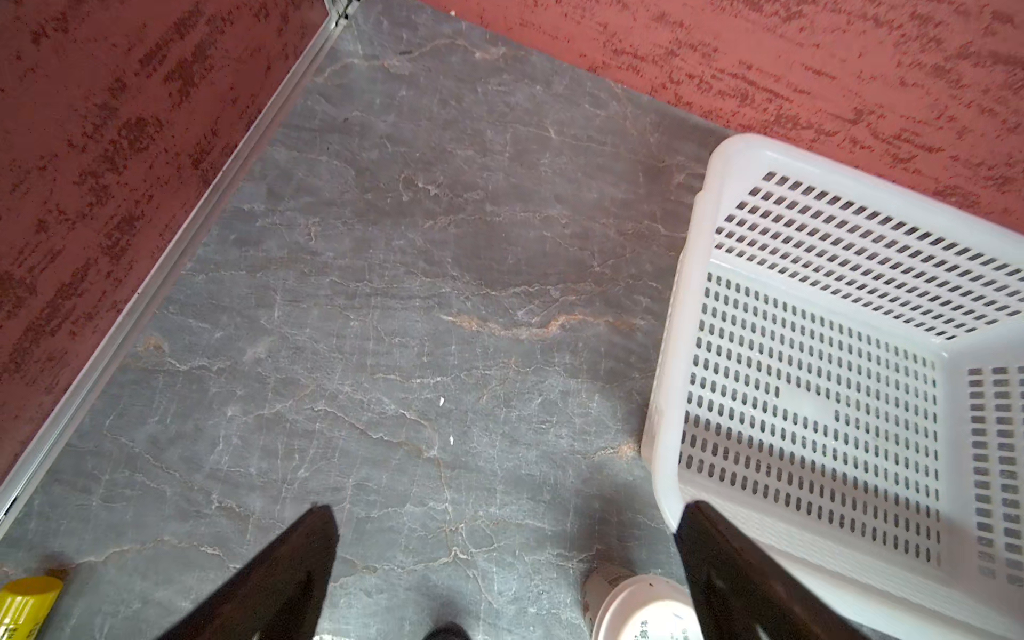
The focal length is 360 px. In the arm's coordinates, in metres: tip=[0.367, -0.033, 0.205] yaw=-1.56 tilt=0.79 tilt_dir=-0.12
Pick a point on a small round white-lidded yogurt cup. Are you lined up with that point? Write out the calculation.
Small round white-lidded yogurt cup: at (641, 607)
Spot straight below the gripper: (477, 470)
Gap right in the picture ≈ 0.087 m
Gap up in the picture ≈ -0.062 m
Picture right, in the arm's axes = (cos(yaw), sin(yaw)) = (cos(-1.56), sin(-1.56)) = (0.011, -1.000)
Picture up, in the arm's axes = (-sin(yaw), cos(yaw)) = (1.000, 0.011)
Move = gap right × picture right + gap up × picture up = 0.087 × (0.011, -1.000) + (-0.062) × (1.000, 0.011) = (-0.061, -0.088) m
Target = tip + move = (0.367, -0.033) + (-0.061, -0.088) = (0.306, -0.121) m
Length of the move = √((-0.061)² + (-0.088)²) = 0.107 m
Lined up (within 0.02 m)? 0.107 ≥ 0.02, so no
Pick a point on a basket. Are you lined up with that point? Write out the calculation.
Basket: at (837, 412)
Spot straight below the gripper: (477, 470)
Gap right in the picture ≈ 0.316 m
Gap up in the picture ≈ 0.042 m
Picture right, in the arm's axes = (cos(yaw), sin(yaw)) = (cos(-1.56), sin(-1.56)) = (0.011, -1.000)
Picture up, in the arm's axes = (-sin(yaw), cos(yaw)) = (1.000, 0.011)
Move = gap right × picture right + gap up × picture up = 0.316 × (0.011, -1.000) + 0.042 × (1.000, 0.011) = (0.045, -0.316) m
Target = tip + move = (0.367, -0.033) + (0.045, -0.316) = (0.412, -0.349) m
Length of the move = √(0.045² + (-0.316)²) = 0.319 m
Lined up (within 0.02 m)? 0.319 ≥ 0.02, so no
